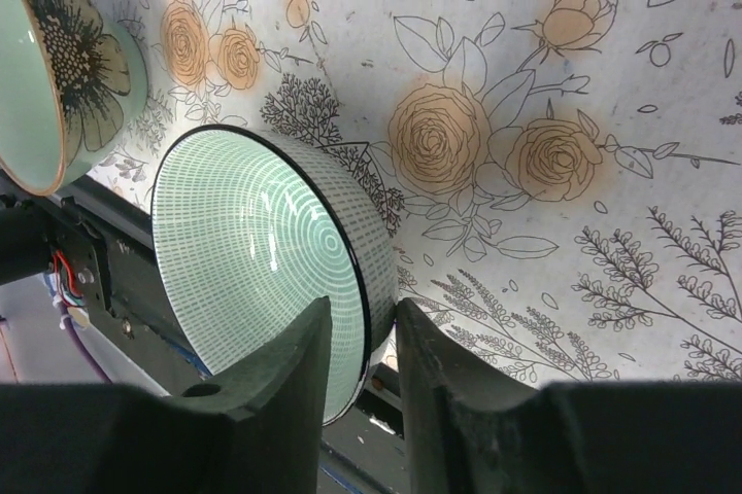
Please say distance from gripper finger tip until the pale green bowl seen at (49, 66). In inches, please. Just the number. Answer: 6.4
